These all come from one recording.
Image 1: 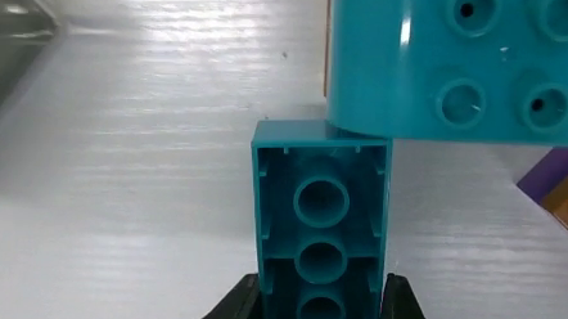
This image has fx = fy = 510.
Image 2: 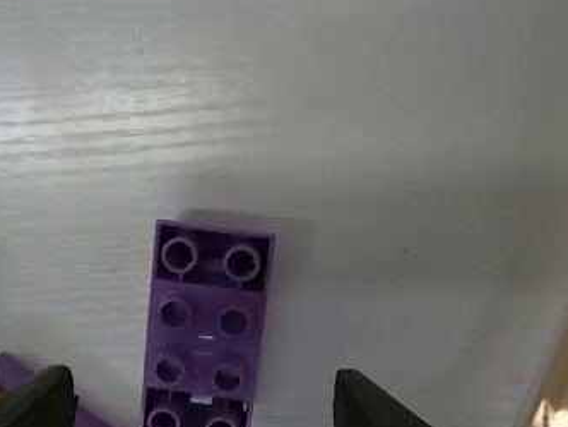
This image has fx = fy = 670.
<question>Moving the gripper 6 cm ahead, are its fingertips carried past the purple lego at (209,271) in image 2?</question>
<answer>yes</answer>
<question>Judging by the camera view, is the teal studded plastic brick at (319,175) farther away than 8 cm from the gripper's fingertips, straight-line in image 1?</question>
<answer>no</answer>
